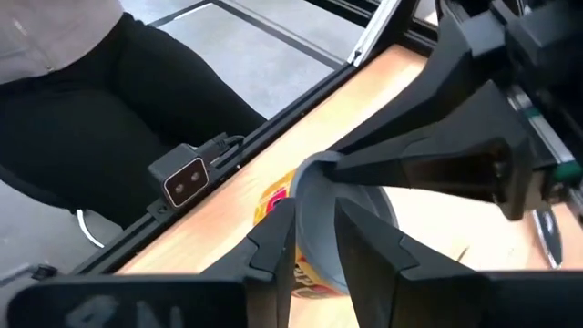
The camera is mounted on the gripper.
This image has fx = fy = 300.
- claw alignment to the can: Left by 0.005 meters, up by 0.001 meters
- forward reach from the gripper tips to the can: 0.022 meters
